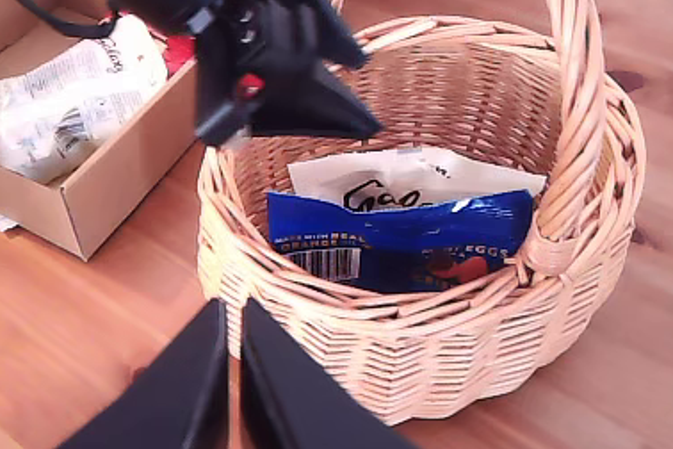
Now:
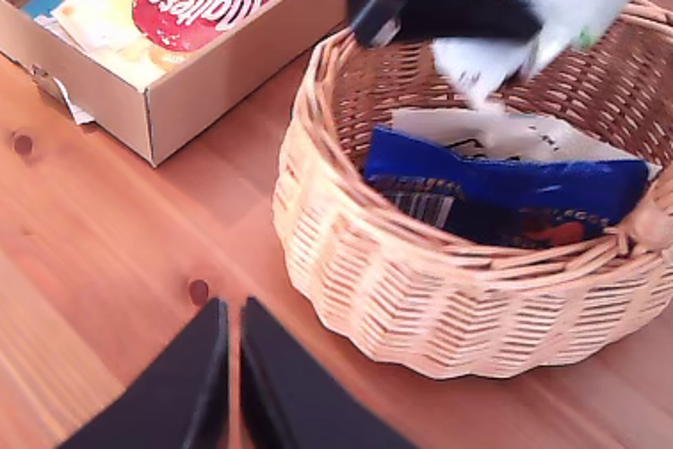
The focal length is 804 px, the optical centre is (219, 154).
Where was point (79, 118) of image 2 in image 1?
[2, 225]
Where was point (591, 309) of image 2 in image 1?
[509, 339]
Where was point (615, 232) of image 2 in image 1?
[513, 262]
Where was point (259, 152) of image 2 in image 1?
[185, 226]
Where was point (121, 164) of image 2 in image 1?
[51, 264]
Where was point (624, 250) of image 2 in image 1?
[524, 279]
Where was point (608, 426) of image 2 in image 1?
[557, 446]
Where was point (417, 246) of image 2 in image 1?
[326, 305]
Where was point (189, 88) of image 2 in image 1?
[106, 177]
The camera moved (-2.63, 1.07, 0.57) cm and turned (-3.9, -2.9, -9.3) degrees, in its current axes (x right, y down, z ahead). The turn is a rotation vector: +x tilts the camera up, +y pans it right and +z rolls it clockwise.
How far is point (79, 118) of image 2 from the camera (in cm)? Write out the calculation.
Match in image 1: (2, 225)
Lens distortion: small
Without the rotation = (2, 225) rotated by (3.9, 2.9, 9.3) degrees = (41, 138)
Shift in x = 41 - 79 = -38 px
Pixels from centre = 41 - 219 = -178 px
Depth = (focal length × move right - pixels from centre × move ahead) / shift = (804 × (-2.63) - (-178) × 0.57) / (-38) = (-2114.52 - (-101.46)) / (-38) = -2013.06 / (-38) = 53.0 cm
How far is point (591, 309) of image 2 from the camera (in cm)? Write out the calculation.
Match in image 1: (509, 339)
Lens distortion: small
Without the rotation = (509, 339) rotated by (3.9, 2.9, 9.3) degrees = (521, 333)
Shift in x = 521 - 591 = -70 px
Pixels from centre = 521 - 219 = 302 px
Depth = (focal length × move right - pixels from centre × move ahead) / shift = (804 × (-2.63) - 302 × 0.57) / (-70) = (-2114.52 - 172.14) / (-70) = -2286.66 / (-70) = 32.7 cm
